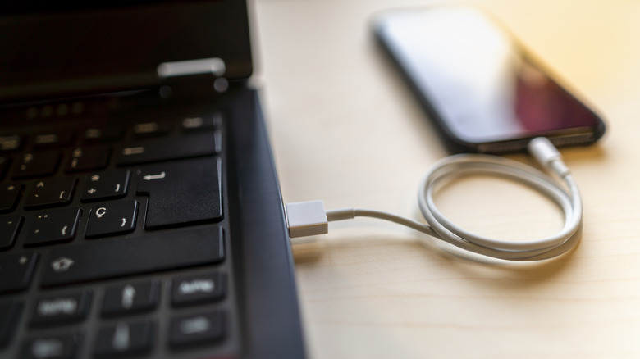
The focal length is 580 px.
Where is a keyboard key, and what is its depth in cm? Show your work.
Pixel: (134, 255)
Edges: (44, 270), (221, 242)
Size in pixels = sqrt((221 - 44)^2 + (270 - 242)^2) = 179 px
Real size: about 5.2 cm
Depth = focal length * real size / size in pixels = 580 * 5.2 / 179 = 16.8 cm
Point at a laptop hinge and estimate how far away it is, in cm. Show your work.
Pixel: (192, 77)
Edges: (159, 79), (224, 74)
Size in pixels = sqrt((224 - 159)^2 + (79 - 74)^2) = 65 px
Real size: about 2.7 cm
Depth = focal length * real size / size in pixels = 580 * 2.7 / 65 = 24.1 cm
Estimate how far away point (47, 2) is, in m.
0.22
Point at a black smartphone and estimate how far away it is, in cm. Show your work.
Pixel: (482, 82)
Edges: (377, 16), (587, 144)
Size in pixels = sqrt((587 - 377)^2 + (144 - 16)^2) = 246 px
Real size: about 11.2 cm
Depth = focal length * real size / size in pixels = 580 * 11.2 / 246 = 26.4 cm
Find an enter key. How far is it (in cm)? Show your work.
Pixel: (181, 193)
Edges: (138, 193), (220, 185)
Size in pixels = sqrt((220 - 138)^2 + (193 - 185)^2) = 82 px
Real size: about 2.7 cm
Depth = focal length * real size / size in pixels = 580 * 2.7 / 82 = 19.1 cm
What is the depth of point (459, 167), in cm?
22.4
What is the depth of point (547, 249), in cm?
18.6
